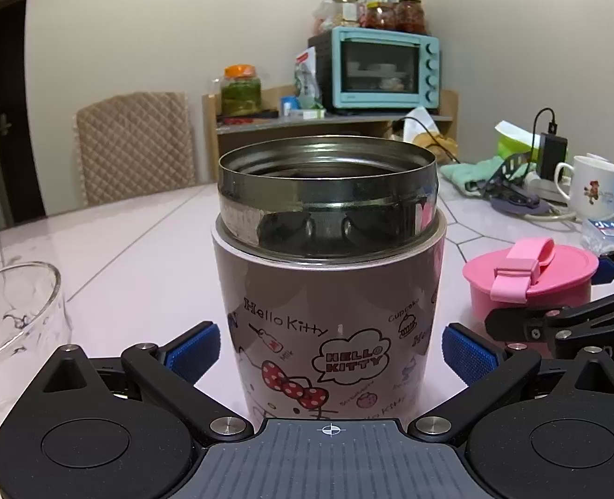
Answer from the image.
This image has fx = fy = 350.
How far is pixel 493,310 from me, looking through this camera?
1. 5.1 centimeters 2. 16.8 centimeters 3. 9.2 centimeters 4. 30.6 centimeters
2
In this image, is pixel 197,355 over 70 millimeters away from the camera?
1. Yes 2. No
1
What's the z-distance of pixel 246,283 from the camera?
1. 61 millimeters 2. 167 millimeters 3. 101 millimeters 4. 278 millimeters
3
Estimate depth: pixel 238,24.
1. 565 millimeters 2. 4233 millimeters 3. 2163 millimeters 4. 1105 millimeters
4
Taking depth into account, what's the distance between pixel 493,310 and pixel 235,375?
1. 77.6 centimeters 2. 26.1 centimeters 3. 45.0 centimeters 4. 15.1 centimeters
4
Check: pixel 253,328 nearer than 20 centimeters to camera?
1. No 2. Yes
2
